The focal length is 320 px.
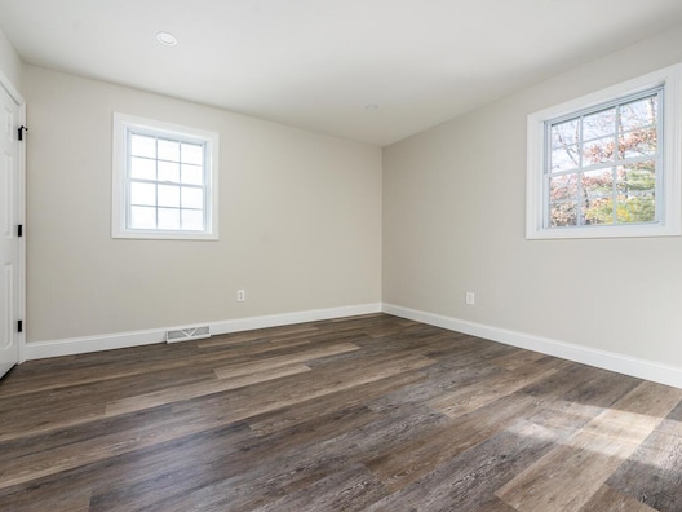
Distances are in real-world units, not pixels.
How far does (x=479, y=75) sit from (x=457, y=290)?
7.25 feet

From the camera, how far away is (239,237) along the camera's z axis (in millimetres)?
3600

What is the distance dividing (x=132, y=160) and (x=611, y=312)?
4467 millimetres

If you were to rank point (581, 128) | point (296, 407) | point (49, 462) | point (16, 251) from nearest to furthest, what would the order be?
point (49, 462) → point (296, 407) → point (16, 251) → point (581, 128)

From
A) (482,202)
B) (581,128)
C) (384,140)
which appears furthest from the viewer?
(384,140)

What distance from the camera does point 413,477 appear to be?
4.48ft

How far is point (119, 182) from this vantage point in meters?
2.86

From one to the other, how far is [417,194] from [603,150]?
1.89m

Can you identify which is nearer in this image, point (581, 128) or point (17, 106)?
point (17, 106)

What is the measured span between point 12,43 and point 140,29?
1.07 m

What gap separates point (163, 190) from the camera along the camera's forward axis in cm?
319

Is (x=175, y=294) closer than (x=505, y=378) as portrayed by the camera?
No

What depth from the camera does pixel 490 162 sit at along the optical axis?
3489mm

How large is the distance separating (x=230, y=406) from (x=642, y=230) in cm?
317

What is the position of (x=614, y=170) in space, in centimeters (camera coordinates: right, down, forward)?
(221, -70, 277)

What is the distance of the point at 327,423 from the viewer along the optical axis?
1.75 m

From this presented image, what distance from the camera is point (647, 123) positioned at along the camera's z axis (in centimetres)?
261

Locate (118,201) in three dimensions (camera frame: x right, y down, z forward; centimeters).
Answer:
(-214, -52, 286)

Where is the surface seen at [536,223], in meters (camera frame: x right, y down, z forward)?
(1.84, -0.31, 3.17)

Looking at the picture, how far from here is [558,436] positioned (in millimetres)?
1735

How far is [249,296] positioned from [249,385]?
163 cm

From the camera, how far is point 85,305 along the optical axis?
8.94 feet

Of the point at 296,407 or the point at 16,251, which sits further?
the point at 16,251
